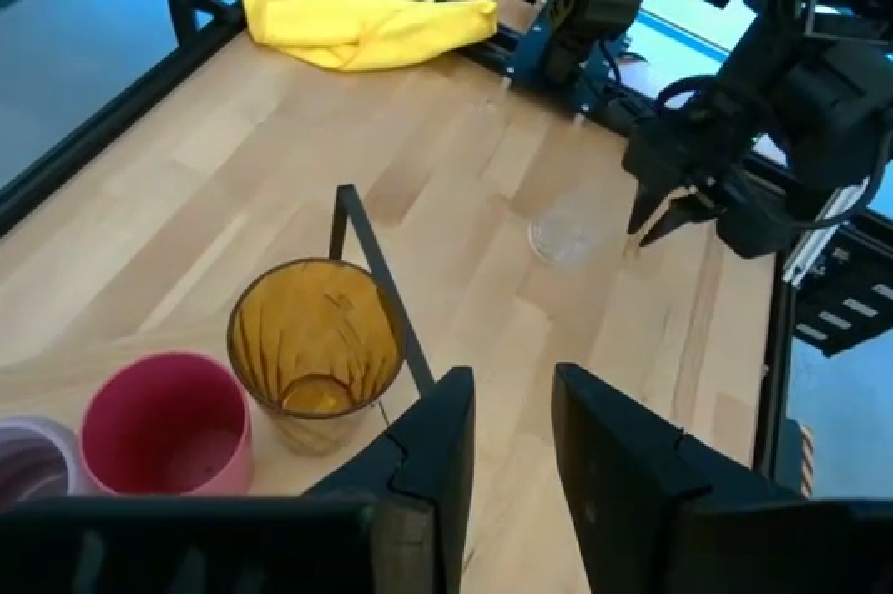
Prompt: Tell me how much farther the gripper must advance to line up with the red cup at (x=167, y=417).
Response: Around 180mm forward.

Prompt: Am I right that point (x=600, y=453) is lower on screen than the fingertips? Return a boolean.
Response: True.

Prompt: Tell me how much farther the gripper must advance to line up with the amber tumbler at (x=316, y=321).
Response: Around 223mm forward.

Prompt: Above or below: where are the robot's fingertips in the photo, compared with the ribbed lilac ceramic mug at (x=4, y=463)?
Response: The robot's fingertips appear above the ribbed lilac ceramic mug at (x=4, y=463) in the photo.

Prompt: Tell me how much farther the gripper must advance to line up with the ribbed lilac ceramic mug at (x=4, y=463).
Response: Around 147mm forward.

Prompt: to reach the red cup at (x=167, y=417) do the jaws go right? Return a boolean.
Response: false

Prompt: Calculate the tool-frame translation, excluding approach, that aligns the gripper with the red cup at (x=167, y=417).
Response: The alignment correction needed for the red cup at (x=167, y=417) in the end effector's frame is 181mm to the left and 121mm down.

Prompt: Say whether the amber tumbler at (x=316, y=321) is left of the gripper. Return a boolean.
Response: true

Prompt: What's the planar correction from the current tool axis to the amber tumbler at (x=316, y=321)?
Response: In gripper coordinates, pointing the fingers straight at the amber tumbler at (x=316, y=321) calls for a shift of 97mm to the left and 75mm down.

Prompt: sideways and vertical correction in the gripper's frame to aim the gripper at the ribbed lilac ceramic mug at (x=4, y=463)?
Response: Aligning the claw with the ribbed lilac ceramic mug at (x=4, y=463) in the end effector's frame takes 256mm to the left and 129mm down.

